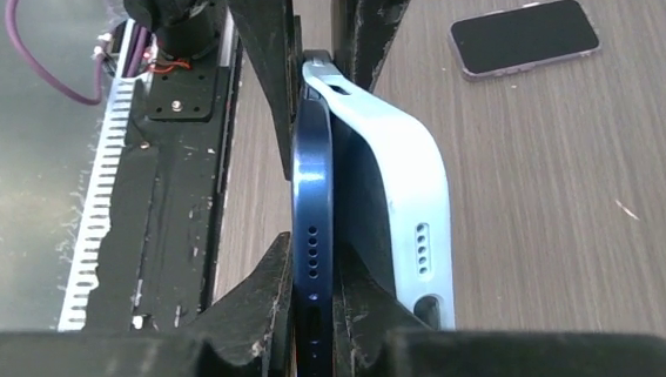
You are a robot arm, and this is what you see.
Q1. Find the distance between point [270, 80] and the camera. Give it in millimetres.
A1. Approximately 173 millimetres.

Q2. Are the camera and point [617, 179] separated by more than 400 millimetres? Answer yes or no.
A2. Yes.

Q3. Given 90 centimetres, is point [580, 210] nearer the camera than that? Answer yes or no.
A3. Yes.

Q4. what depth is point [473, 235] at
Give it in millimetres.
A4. It's roughly 463 millimetres from the lens.

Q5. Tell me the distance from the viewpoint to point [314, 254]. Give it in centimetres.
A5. Estimated at 10 centimetres.

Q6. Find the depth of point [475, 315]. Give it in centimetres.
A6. 44 centimetres.

